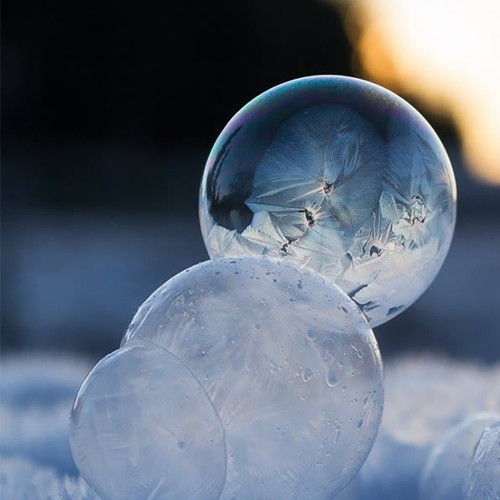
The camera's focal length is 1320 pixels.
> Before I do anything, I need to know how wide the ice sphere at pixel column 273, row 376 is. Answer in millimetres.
41
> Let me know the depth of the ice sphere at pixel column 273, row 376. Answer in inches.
8.0
